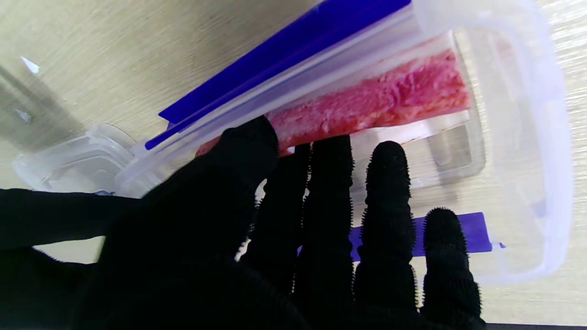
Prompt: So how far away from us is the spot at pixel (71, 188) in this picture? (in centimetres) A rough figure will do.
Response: The spot at pixel (71, 188) appears at a camera distance of 29 centimetres.

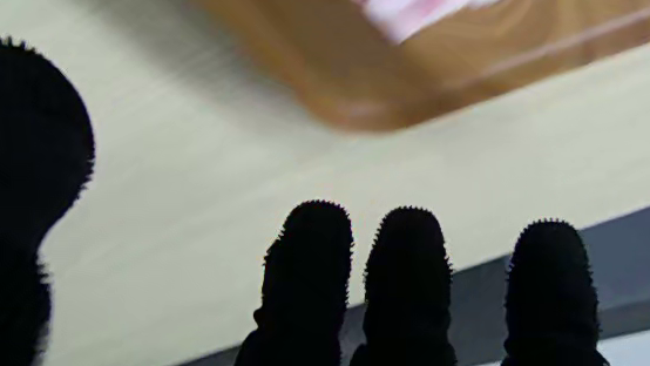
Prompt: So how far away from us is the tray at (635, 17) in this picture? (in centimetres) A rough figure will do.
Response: The tray at (635, 17) appears at a camera distance of 26 centimetres.

